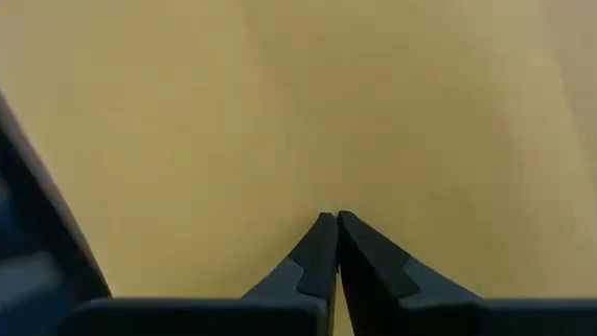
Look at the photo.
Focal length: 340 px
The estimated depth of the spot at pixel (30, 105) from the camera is 14.0 cm.
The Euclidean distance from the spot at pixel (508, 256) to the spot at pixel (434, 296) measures 7.5 cm.
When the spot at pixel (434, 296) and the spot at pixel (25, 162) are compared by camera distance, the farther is the spot at pixel (25, 162).
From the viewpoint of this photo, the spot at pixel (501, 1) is 10.6 cm away.
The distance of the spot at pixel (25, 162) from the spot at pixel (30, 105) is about 2.4 cm.
